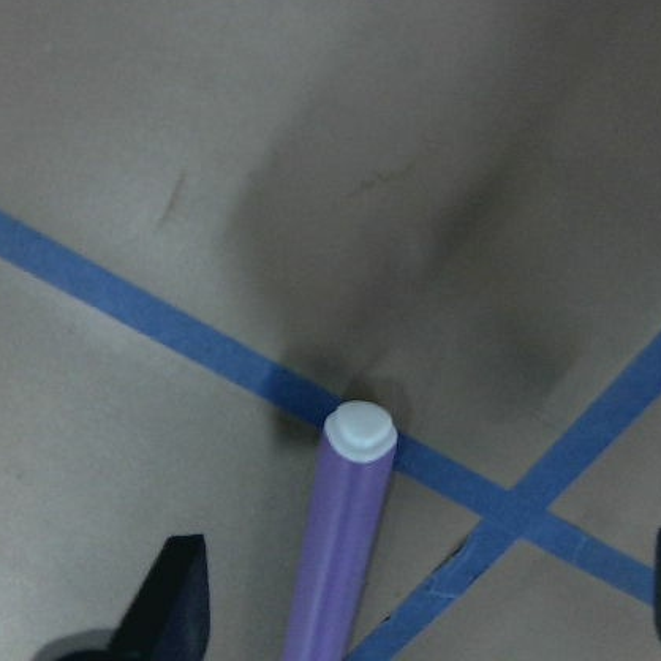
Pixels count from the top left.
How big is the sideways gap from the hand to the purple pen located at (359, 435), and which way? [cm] Left 1.4 cm.
